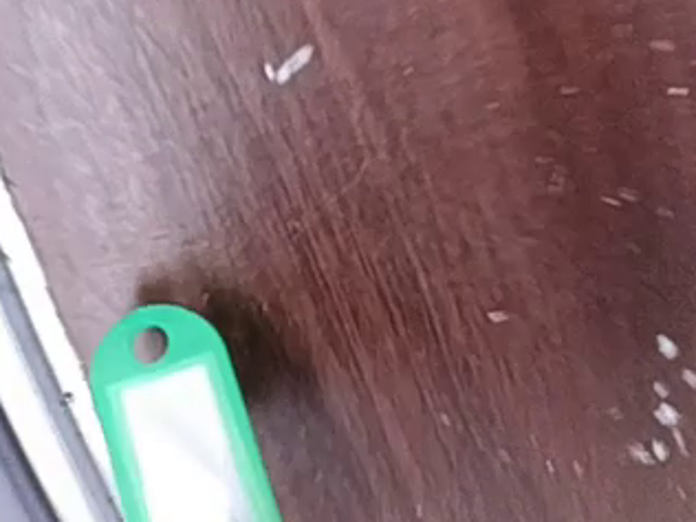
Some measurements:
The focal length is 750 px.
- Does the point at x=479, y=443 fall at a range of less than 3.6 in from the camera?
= No
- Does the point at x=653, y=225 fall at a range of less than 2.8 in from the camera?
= No
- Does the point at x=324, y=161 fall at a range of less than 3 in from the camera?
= No
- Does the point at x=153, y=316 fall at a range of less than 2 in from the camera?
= No
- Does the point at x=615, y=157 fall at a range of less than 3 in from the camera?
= No
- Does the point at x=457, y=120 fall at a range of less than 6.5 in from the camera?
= Yes
